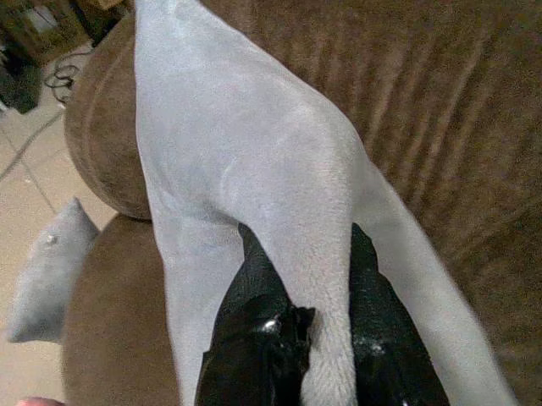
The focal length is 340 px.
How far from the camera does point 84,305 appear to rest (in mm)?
553

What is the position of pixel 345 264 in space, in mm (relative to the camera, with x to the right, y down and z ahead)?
(13, 11, 60)

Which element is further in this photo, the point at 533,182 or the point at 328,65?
the point at 328,65

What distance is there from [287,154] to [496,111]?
0.369m

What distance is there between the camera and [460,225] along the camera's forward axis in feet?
1.370

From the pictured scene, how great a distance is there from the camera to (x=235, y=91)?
10.5cm

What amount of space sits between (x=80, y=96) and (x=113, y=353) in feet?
1.231

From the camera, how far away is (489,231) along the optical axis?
1.274 feet

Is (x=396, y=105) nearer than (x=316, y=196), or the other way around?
(x=316, y=196)

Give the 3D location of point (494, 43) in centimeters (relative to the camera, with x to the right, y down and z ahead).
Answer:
(22.3, -15.7, 34.0)

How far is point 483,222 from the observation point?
39.3 centimetres

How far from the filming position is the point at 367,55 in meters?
0.414

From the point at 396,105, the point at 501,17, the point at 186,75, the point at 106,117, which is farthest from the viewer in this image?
the point at 106,117

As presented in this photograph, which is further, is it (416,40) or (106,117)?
(106,117)

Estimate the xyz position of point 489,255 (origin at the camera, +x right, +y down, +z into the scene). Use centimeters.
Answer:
(25.2, 6.3, 39.5)

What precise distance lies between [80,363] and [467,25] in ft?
2.144

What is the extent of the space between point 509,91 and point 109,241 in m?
0.635

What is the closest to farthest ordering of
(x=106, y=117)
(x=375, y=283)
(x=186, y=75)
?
(x=375, y=283) → (x=186, y=75) → (x=106, y=117)

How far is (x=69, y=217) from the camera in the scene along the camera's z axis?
0.683 meters

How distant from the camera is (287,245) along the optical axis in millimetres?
61

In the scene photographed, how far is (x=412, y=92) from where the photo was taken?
0.399m

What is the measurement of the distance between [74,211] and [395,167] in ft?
2.043

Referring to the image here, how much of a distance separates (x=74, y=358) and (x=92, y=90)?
1.294 feet
